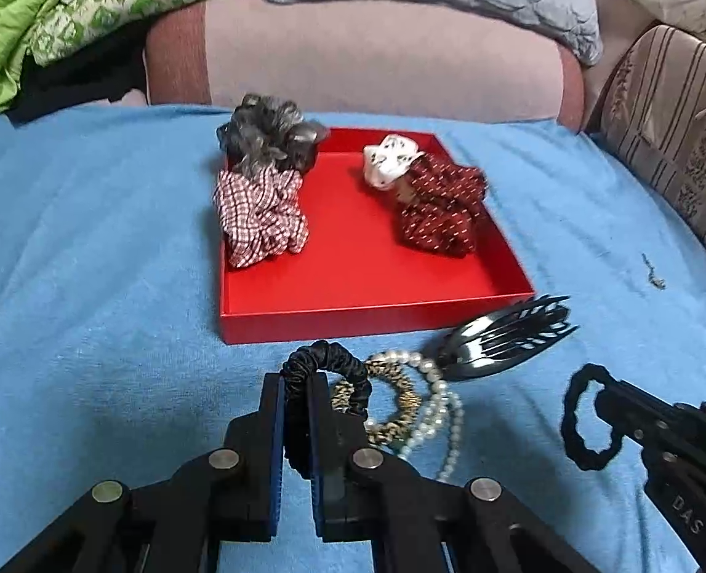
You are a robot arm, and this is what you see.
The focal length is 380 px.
Q1. Say which is nearer to the lens: point (28, 336) or point (511, 186).
A1. Should be point (28, 336).

Q2. Point (555, 511) vs point (99, 498): is the first one nearer the camera?
A2. nope

Q3. What's the depth of point (549, 367) in this frame in meters? Round it.
A3. It's about 0.28 metres away.

Q4. Quick one: depth of point (452, 255) in meters? Round it.
A4. Depth: 0.33 metres.

